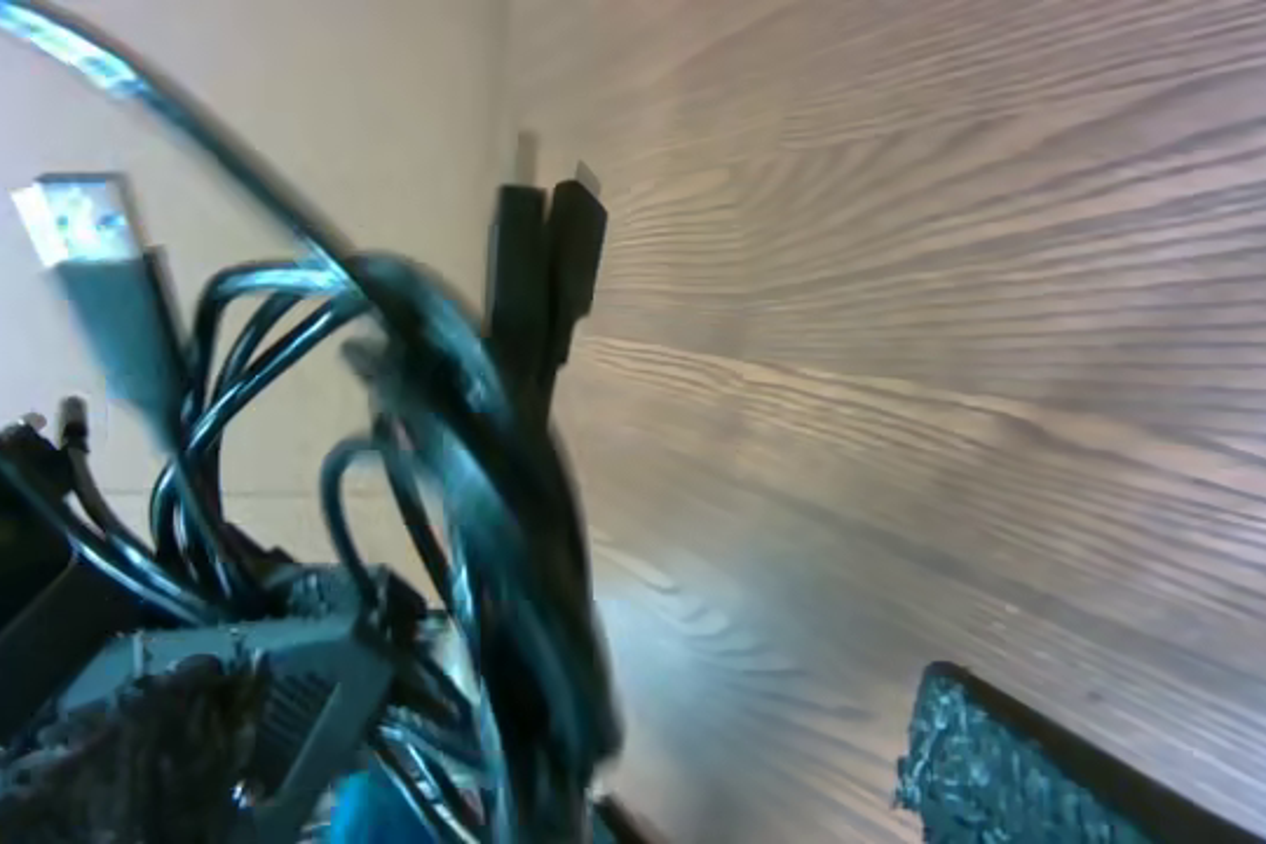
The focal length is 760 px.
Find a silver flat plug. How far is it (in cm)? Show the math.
Position in the image: (90, 226)
Edges: (59, 174), (175, 415)
Apparent size = sqrt((175 - 59)^2 + (415 - 174)^2) = 267 px
Real size ≈ 4.0 cm
Depth = focal length * real size / apparent size = 760 * 4.0 / 267 = 11.4 cm
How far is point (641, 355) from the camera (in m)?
0.59
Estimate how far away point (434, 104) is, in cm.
86.4
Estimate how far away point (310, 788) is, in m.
0.17
